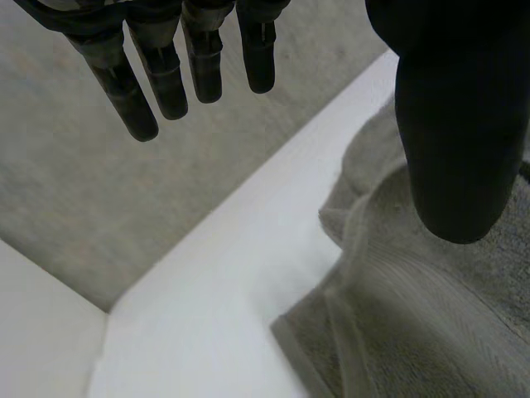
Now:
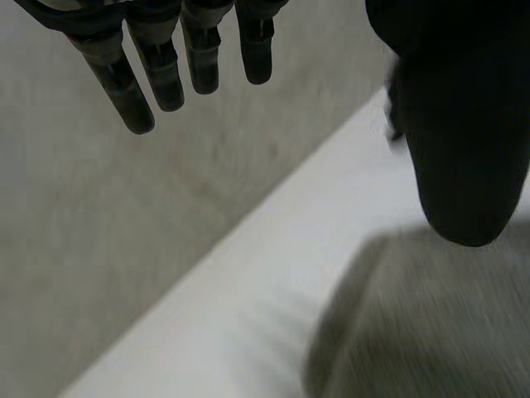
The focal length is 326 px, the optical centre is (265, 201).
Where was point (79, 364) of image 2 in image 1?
[174, 241]
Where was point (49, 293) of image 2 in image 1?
[149, 183]
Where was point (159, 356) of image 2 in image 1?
[244, 229]
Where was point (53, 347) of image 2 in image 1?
[155, 226]
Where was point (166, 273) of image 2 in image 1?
[240, 172]
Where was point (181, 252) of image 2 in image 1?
[253, 155]
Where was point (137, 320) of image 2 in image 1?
[218, 210]
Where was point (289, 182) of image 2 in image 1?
[354, 91]
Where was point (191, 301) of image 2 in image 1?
[267, 191]
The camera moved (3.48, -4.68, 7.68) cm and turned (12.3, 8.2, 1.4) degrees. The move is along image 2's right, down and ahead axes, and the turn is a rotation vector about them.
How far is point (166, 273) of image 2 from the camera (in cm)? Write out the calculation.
In image 1: (240, 172)
Lens distortion: small
With the camera's turn undone = (240, 172) rotated by (-12.3, -8.2, -1.4) degrees = (192, 244)
Shift in y = 244 - 273 = -29 px
Pixels from centre = 244 - 201 = 43 px
Depth = (focal length * move down - pixels from centre * move ahead) / shift = (326 * (-4.68) - 43 * 7.68) / (-29) = (-1525.68 - 330.24) / (-29) = -1855.92 / (-29) = 64.0 cm
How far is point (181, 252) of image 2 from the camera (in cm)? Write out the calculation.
In image 1: (253, 155)
Lens distortion: small
With the camera's turn undone = (253, 155) rotated by (-12.3, -8.2, -1.4) degrees = (206, 226)
Shift in y = 226 - 252 = -26 px
Pixels from centre = 226 - 201 = 25 px
Depth = (focal length * move down - pixels from centre * move ahead) / shift = (326 * (-4.68) - 25 * 7.68) / (-26) = (-1525.68 - 192) / (-26) = -1717.68 / (-26) = 66.1 cm
